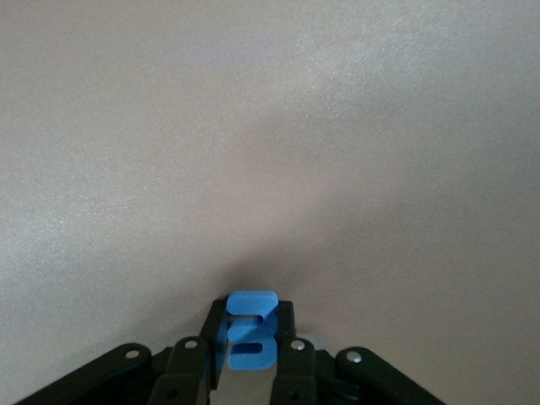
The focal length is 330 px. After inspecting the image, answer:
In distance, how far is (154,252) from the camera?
150 millimetres

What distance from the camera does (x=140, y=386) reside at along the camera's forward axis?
0.11 meters

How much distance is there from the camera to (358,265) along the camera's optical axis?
0.16 meters

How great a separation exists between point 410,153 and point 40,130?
6.51 inches

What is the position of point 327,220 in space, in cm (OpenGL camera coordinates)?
(2.6, -0.7, -15.2)

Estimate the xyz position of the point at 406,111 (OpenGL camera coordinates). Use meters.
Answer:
(0.061, 0.043, -0.148)

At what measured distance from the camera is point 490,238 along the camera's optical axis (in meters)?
0.16

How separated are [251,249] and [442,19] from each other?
0.439 feet

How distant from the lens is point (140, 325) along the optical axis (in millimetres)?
154

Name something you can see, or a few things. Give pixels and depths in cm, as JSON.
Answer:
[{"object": "small blue foam lowercase letter", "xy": [251, 331], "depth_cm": 14.4}]

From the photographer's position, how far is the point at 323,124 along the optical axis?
0.15 metres

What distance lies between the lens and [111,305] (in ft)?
0.50

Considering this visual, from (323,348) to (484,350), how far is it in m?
0.08

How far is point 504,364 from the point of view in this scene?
0.17 meters

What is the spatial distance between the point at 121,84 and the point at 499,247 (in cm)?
19.1
